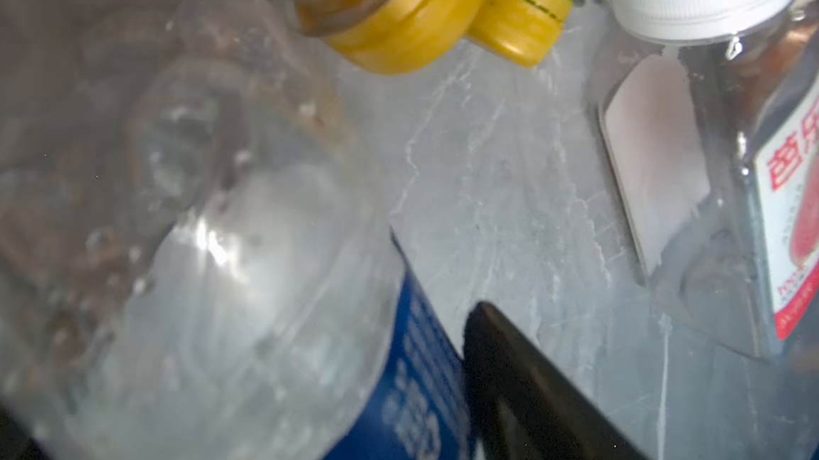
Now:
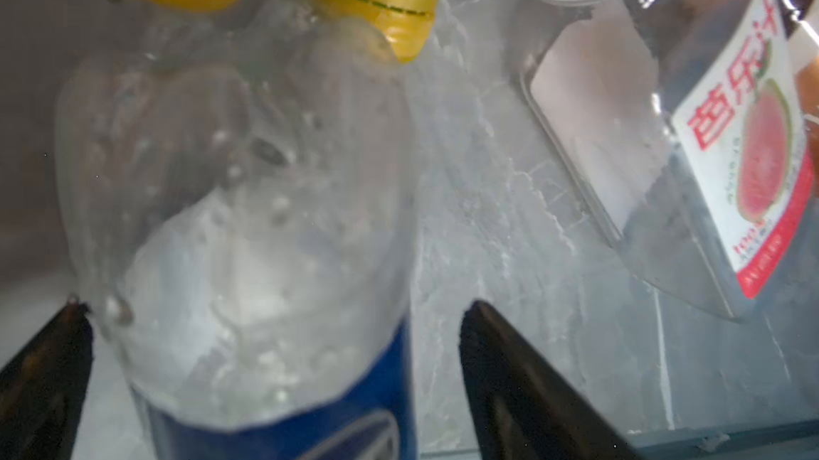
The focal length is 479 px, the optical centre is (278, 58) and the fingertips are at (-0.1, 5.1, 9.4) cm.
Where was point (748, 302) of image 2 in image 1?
[778, 343]
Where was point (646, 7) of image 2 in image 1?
[732, 57]
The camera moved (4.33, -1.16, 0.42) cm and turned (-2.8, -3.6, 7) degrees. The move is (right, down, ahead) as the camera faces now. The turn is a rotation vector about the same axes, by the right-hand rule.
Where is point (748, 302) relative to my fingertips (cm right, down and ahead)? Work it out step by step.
Match in image 1: (778, 343)
Lens distortion: small
With the camera's turn undone = (778, 343) rotated by (2.8, 3.6, -7) degrees = (863, 265)
Shift in x = 863 − 748 = 115 px
Pixels from centre = 863 − 278 = 585 px
Depth = (focal length × move right − pixels from centre × move ahead) ÷ shift = (479 × 4.33 − 585 × 0.42) ÷ 115 = (2074.07 − 245.7) ÷ 115 = 1828.37 ÷ 115 = 15.9 cm
Right of the camera ≈ 15.7 cm
Down from the camera ≈ 7.5 cm
Offset = (right, down, depth) − fingertips = (15.7, 7.5, 15.9) − (-0.1, 5.1, 9.4) = (15.8, 2.4, 6.5) cm
Between the fingers? no
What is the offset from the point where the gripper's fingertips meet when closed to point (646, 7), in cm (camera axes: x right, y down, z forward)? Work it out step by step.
Match in image 1: (732, 57)
Lens distortion: small
With the camera's turn undone = (732, 57) rotated by (2.8, 3.6, -7) degrees = (790, -28)
Shift in x = 790 − 646 = 144 px
Pixels from centre = 790 − 278 = 512 px
Depth = (focal length × move right − pixels from centre × move ahead) ÷ shift = (479 × 4.33 − 512 × 0.42) ÷ 144 = (2074.07 − 215.04) ÷ 144 = 1859.03 ÷ 144 = 12.9 cm
Right of the camera = (x − centre x) × depth ÷ focal length = (646 − 278) × 12.9 ÷ 479 = 9.9 cm
Down from the camera = (y − centre y) × depth ÷ focal length = (7 − 58) × 12.9 ÷ 479 = -1.4 cm
Offset = (right, down, depth) − fingertips = (9.9, -1.4, 12.9) − (-0.1, 5.1, 9.4) = (10.0, -6.5, 3.5) cm
Between the fingers? no
